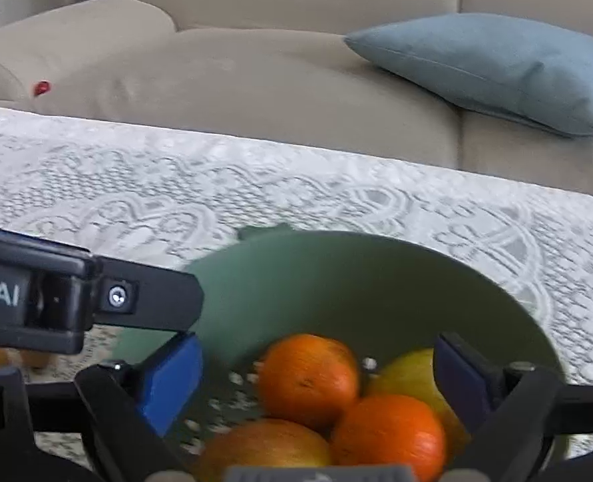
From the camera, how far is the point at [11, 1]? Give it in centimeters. 222.6 cm
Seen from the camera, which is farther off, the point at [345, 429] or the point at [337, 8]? the point at [337, 8]
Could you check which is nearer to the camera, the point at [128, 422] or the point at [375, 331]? the point at [128, 422]
